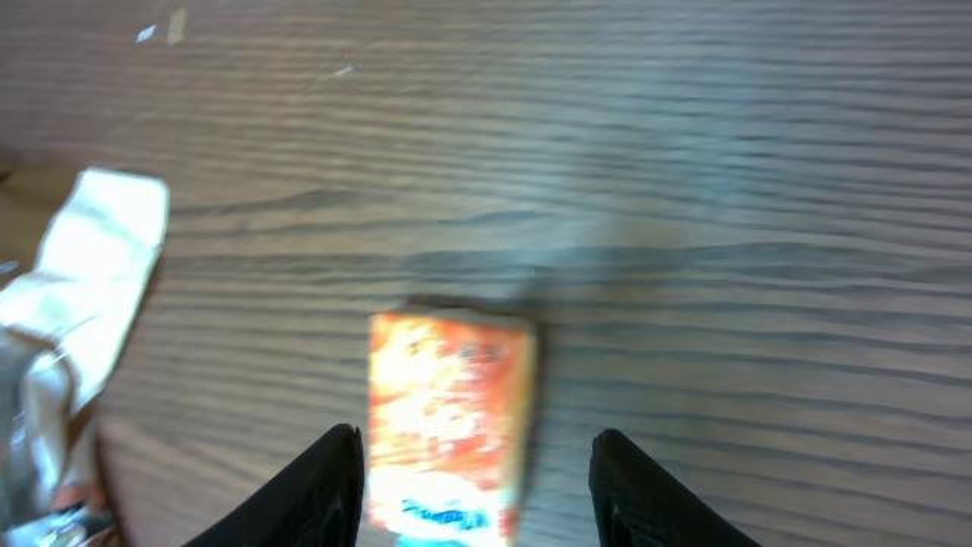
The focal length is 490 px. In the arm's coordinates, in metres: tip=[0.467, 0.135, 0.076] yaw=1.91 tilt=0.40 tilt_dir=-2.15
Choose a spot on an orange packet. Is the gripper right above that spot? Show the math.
Orange packet: at (453, 356)
Where the gripper would land: (528, 365)
Gap right in the picture: about -0.023 m
Gap up in the picture: about 0.002 m
Picture right, in the arm's axes = (cos(yaw), sin(yaw)) = (cos(1.91), sin(1.91)) = (-0.333, 0.943)
Picture up, in the arm's axes = (-sin(yaw), cos(yaw)) = (-0.943, -0.333)
Move = gap right * picture right + gap up * picture up = -0.023 * (-0.333, 0.943) + 0.002 * (-0.943, -0.333) = (0.006, -0.022) m
New position = tip + move = (0.467, 0.135) + (0.006, -0.022) = (0.473, 0.113) m
Length of the move = sqrt(0.006^2 + (-0.022)^2) = 0.023 m
Lined up (within 0.02 m)? 0.023 >= 0.02, so no
